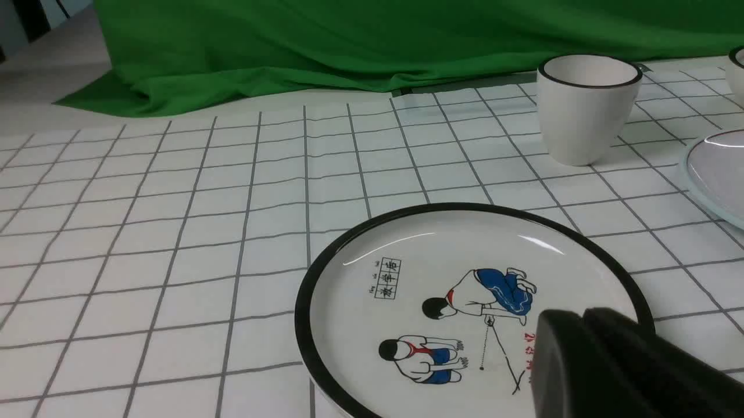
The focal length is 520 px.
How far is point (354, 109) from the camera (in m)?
0.555
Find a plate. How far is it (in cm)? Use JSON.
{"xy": [430, 286], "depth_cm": 31.9}
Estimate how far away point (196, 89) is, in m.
0.576
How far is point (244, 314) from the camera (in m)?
0.316
